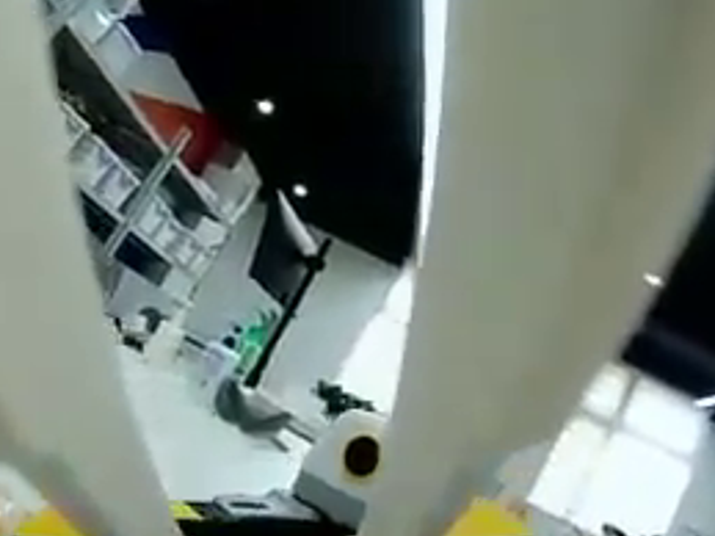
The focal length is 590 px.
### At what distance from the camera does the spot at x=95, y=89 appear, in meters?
Approx. 3.06 m.

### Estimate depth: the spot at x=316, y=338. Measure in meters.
Approx. 5.14 m.

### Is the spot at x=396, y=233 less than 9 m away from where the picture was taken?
Yes.

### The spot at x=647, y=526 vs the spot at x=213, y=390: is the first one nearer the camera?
No.

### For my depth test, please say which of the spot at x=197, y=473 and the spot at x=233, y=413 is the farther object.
The spot at x=233, y=413.

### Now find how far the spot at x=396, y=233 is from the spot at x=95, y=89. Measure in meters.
Approx. 3.27 m.

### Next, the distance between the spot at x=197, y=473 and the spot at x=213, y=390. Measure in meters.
Approx. 0.67 m.

